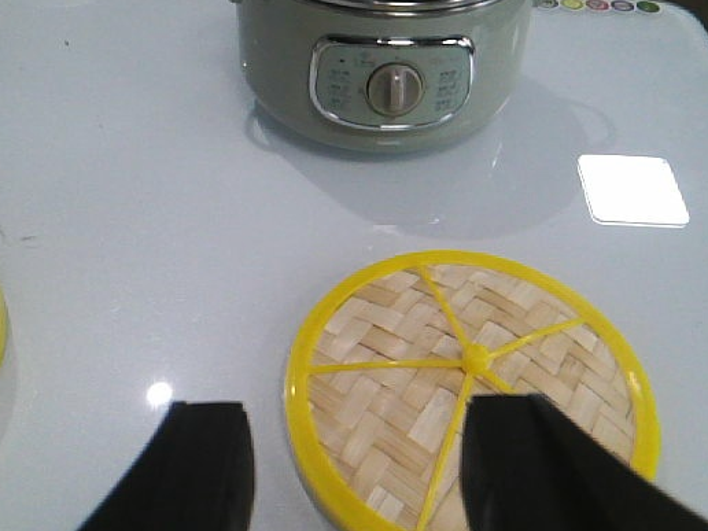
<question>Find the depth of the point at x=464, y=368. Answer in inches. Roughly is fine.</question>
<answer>Somewhere near 16in.</answer>
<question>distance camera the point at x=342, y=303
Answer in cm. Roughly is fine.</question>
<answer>45cm from the camera.</answer>
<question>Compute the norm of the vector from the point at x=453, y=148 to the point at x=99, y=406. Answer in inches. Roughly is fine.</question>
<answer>It comes to 14in.</answer>
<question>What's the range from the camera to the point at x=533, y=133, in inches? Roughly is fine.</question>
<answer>That's 24in.</answer>
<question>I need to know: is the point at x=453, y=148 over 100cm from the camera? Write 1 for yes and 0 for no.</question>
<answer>0</answer>
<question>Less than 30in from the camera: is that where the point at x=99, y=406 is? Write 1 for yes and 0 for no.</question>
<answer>1</answer>
